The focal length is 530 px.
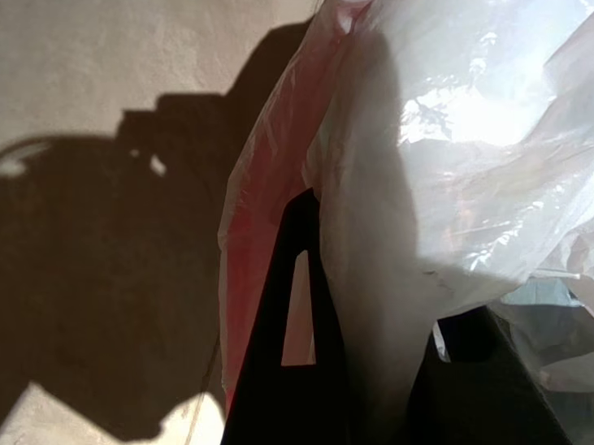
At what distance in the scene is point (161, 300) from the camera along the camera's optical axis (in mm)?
357

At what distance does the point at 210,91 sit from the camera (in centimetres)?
35.9

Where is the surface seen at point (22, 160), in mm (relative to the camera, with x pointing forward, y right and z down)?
(350, -182, -41)

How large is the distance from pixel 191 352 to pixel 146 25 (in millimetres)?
222

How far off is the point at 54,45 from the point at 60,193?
98 millimetres

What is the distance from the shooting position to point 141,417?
35.7cm

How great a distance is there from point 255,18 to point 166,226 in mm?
154

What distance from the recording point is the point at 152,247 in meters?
0.356

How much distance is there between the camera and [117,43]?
35.5 cm

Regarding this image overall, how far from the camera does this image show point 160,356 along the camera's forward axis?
1.171ft

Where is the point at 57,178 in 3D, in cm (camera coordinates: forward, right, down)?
(35.2, -15.9, -2.9)

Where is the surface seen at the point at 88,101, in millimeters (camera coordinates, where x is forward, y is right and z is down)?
(353, -139, -81)

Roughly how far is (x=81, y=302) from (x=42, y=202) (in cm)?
7.1

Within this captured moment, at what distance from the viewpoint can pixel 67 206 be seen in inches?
13.86

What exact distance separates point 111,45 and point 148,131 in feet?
0.204

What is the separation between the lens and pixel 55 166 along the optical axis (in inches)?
13.85

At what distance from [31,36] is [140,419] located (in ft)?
0.874

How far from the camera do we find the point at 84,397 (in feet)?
1.161
